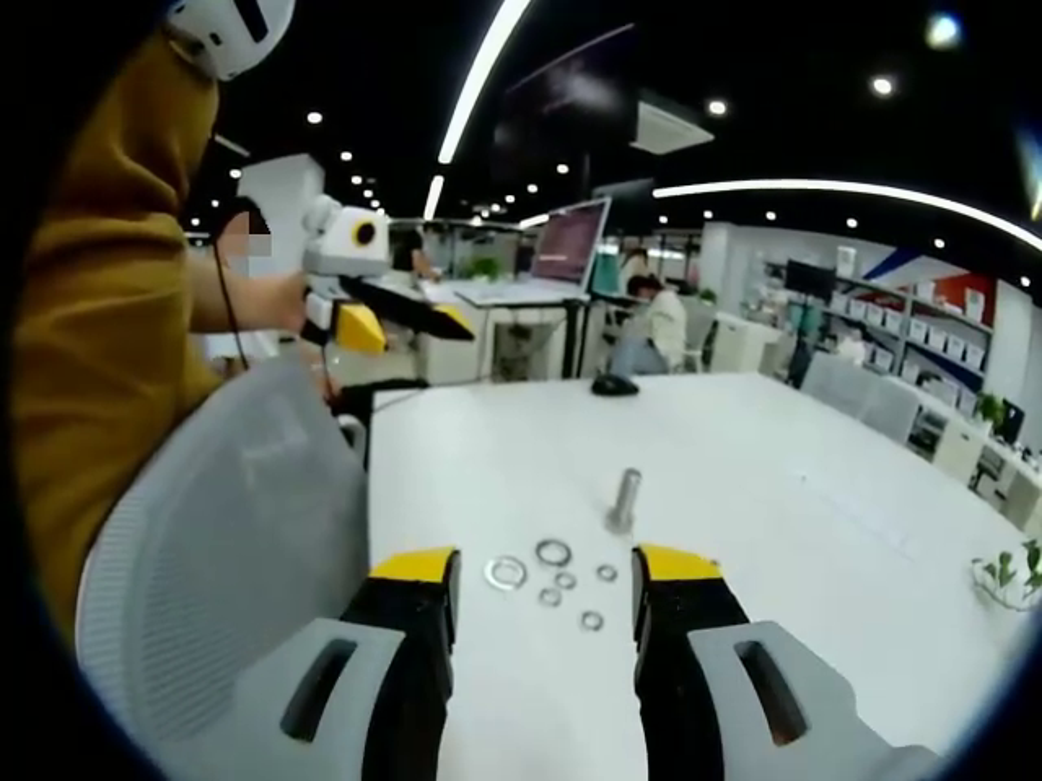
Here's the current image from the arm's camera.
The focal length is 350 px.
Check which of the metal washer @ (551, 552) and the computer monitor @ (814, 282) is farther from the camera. That would be the computer monitor.
